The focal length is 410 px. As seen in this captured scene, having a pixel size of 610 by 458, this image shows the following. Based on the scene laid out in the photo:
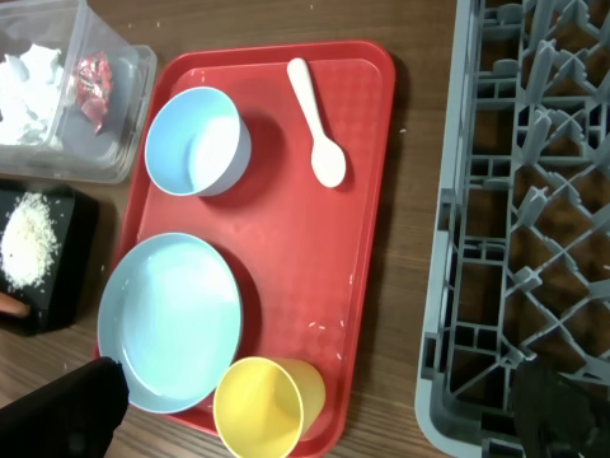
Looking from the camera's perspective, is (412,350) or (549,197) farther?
(412,350)

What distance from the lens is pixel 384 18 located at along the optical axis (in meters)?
0.430

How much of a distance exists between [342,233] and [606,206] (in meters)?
0.215

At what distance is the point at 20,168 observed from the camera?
594 mm

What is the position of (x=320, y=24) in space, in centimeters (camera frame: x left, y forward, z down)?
(-1.8, 45.8, -22.8)

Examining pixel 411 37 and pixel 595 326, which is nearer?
pixel 595 326

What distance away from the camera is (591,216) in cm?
31.3

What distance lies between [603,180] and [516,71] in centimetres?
11.6

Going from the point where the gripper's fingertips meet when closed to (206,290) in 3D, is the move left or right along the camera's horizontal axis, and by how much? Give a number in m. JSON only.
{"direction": "left", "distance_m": 0.106}

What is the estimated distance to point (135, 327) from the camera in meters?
0.466

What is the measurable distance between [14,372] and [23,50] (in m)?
0.451

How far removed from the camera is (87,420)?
0.082 metres

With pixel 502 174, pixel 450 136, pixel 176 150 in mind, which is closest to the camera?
pixel 450 136

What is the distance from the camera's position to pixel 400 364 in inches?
14.08

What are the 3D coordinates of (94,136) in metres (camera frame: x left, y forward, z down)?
(0.251, 0.497, -0.110)

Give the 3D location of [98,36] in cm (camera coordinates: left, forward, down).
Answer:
(23.7, 47.6, -22.1)

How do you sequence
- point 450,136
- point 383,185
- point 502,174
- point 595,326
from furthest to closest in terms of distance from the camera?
1. point 383,185
2. point 502,174
3. point 595,326
4. point 450,136

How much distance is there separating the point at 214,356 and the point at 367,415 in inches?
6.41

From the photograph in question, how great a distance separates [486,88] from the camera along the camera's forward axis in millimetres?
361

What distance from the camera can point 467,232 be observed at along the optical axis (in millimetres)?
353

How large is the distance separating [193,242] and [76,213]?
0.540 ft

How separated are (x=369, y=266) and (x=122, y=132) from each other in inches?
14.47

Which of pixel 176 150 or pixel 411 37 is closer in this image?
pixel 411 37

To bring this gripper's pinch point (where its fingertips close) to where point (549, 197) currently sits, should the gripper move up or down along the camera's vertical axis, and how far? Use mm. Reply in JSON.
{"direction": "up", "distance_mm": 60}

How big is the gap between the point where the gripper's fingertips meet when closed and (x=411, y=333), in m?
0.286

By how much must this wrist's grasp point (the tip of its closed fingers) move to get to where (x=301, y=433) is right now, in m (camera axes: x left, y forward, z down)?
(0.005, 0.221, 0.122)

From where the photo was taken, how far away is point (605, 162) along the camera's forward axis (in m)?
0.313
